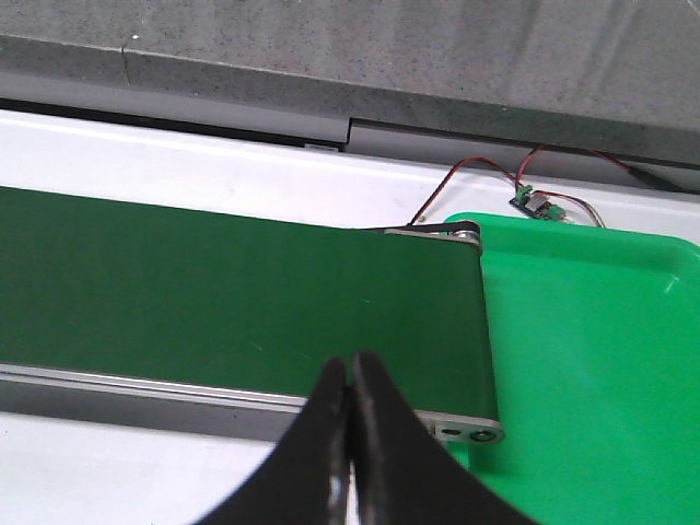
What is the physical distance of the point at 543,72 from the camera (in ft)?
1.882

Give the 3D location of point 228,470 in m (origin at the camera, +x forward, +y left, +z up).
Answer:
(0.360, 0.079, -0.147)

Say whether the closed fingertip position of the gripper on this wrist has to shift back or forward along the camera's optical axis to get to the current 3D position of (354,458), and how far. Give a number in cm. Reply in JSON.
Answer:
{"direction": "back", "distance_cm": 2.5}

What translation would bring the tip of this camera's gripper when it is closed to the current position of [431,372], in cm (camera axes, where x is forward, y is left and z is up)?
(23.2, -5.2, -4.7)

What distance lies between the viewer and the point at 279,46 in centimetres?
55.3

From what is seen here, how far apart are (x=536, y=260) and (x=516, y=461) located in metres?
0.200

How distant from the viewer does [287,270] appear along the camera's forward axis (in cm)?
39.1

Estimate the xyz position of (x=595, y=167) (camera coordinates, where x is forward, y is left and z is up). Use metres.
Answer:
(0.592, -0.272, 0.089)

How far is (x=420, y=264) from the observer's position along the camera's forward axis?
408 mm

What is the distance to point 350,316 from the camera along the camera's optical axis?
0.371 meters

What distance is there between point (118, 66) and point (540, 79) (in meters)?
0.424

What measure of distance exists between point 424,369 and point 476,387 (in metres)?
0.034

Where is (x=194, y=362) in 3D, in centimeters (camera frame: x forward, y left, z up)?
(33.6, 9.5, -7.0)

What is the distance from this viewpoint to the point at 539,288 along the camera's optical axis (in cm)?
49.1

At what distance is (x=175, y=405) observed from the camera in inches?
13.28

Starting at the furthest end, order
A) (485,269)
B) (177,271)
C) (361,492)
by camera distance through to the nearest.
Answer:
(485,269)
(177,271)
(361,492)

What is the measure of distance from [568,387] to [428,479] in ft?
1.305

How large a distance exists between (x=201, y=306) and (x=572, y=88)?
0.434 metres

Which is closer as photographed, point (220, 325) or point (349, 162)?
point (220, 325)

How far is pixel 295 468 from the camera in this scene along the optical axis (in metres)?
0.072

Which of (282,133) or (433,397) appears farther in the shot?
(282,133)

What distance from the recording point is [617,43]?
0.638m

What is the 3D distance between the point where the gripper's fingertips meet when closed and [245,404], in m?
0.231

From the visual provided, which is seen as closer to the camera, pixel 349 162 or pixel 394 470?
pixel 394 470

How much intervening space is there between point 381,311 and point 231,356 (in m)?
0.106

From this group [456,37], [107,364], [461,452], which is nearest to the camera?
[107,364]

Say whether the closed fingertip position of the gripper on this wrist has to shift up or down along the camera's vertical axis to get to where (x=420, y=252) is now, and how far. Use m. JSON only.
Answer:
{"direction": "up", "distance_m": 0.030}
